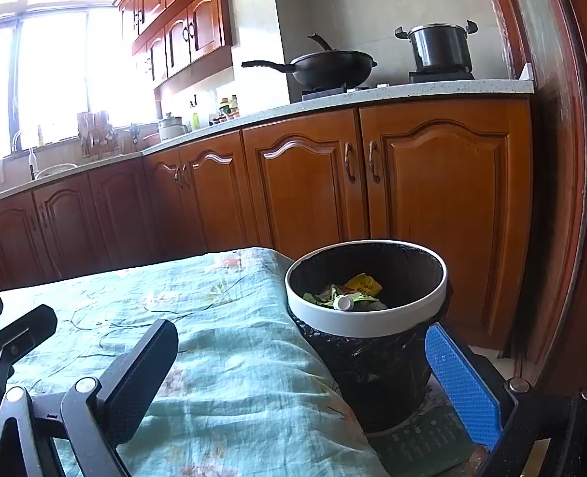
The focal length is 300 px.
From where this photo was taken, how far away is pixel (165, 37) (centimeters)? 152.1 cm
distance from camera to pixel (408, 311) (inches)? 10.7 in
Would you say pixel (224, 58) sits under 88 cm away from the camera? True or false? False
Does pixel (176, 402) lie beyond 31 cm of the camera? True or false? False
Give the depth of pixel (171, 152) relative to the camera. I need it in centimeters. 135.4 cm
